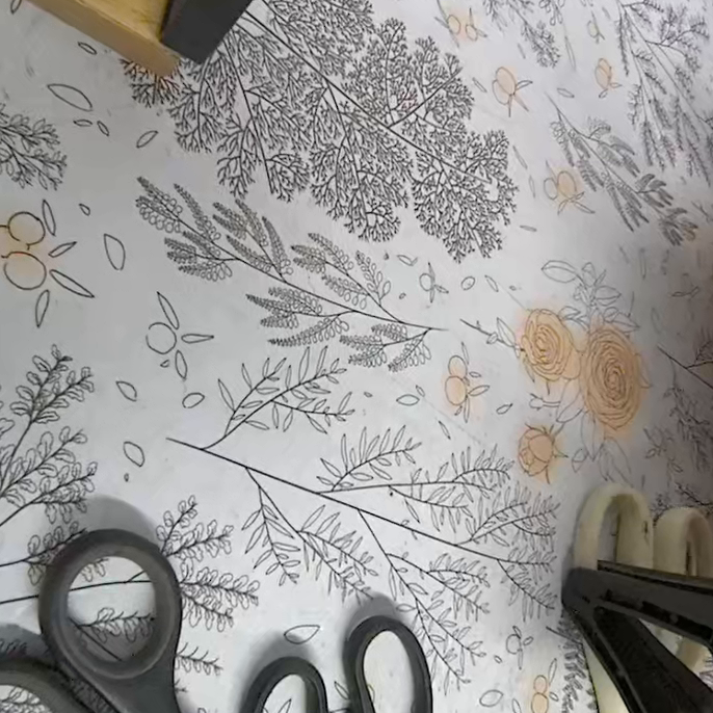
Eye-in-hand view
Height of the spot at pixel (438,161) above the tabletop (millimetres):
0
